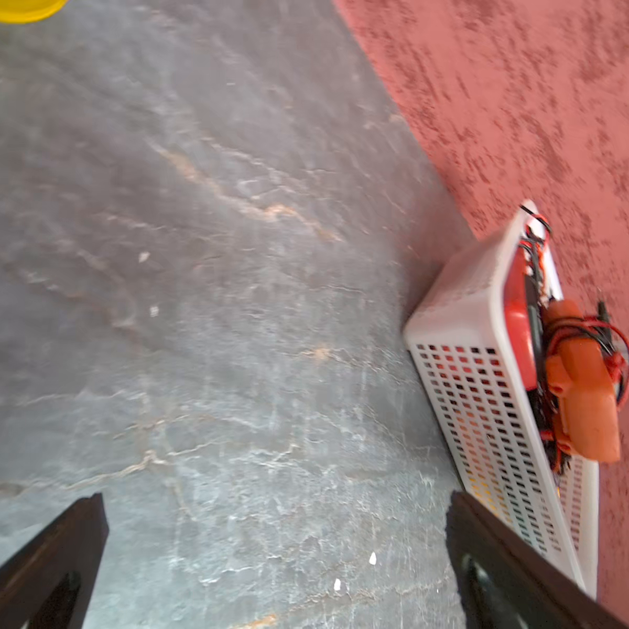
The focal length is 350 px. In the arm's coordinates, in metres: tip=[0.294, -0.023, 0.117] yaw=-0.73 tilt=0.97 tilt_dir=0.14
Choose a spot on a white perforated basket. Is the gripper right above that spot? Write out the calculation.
White perforated basket: at (456, 331)
Spot straight below the gripper: (119, 458)
Offset right in the picture ≈ 0.266 m
Offset up in the picture ≈ 0.081 m
Picture right, in the arm's axes = (cos(yaw), sin(yaw)) = (cos(-0.73), sin(-0.73)) = (0.745, -0.667)
Picture up, in the arm's axes = (-sin(yaw), cos(yaw)) = (0.667, 0.745)
Move = offset right * picture right + offset up * picture up = 0.266 * (0.745, -0.667) + 0.081 * (0.667, 0.745) = (0.252, -0.117) m
New position = tip + move = (0.294, -0.023) + (0.252, -0.117) = (0.546, -0.140) m
Distance to move = sqrt(0.252^2 + (-0.117)^2) = 0.278 m
Lined up (within 0.02 m)? 0.278 >= 0.02, so no
